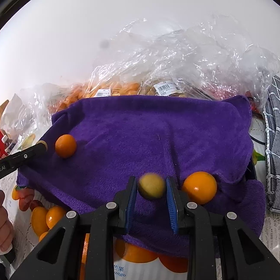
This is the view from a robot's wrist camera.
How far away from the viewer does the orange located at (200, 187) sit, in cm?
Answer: 10.2 centimetres
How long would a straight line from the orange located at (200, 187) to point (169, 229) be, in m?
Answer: 0.049 metres
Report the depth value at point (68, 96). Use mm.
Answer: 343 millimetres
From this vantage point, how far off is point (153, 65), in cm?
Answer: 28.5 centimetres
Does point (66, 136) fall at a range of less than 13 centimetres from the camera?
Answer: No
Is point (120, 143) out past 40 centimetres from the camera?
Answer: No
